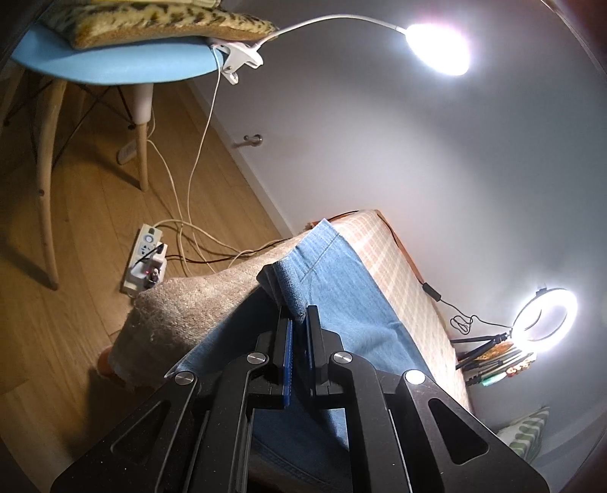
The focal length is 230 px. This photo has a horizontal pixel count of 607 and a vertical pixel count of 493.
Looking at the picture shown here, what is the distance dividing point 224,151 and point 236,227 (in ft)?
1.18

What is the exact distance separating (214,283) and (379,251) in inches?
13.22

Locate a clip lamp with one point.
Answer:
(436, 46)

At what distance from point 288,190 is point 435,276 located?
55.1 centimetres

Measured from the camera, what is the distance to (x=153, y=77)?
15.3cm

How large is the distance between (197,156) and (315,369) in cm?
81.5

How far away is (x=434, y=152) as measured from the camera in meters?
0.51

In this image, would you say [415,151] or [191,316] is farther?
[415,151]

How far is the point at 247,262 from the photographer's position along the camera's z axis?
215mm

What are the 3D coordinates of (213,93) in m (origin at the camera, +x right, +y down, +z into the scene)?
(-0.380, -0.698, 0.807)

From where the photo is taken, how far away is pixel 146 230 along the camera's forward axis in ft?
1.45

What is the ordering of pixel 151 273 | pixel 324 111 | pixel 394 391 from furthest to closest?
pixel 324 111
pixel 151 273
pixel 394 391

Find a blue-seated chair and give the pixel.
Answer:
[114,65]

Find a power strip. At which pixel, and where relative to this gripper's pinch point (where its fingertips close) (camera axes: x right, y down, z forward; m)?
(146, 258), offset (-0.294, -0.021, 0.251)

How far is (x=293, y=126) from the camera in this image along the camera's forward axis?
2.276ft

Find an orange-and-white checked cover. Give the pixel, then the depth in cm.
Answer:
[398,273], 44.9 cm

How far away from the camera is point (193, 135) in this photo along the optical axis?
73.4 cm

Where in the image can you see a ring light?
[546, 315]

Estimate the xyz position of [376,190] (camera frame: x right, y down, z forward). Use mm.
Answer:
(224, -176, 632)

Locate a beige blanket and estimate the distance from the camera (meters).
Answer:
(190, 315), 0.139 meters

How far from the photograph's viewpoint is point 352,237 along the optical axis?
1.178 ft

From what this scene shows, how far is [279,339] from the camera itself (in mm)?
91

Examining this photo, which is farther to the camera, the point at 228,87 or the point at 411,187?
the point at 228,87
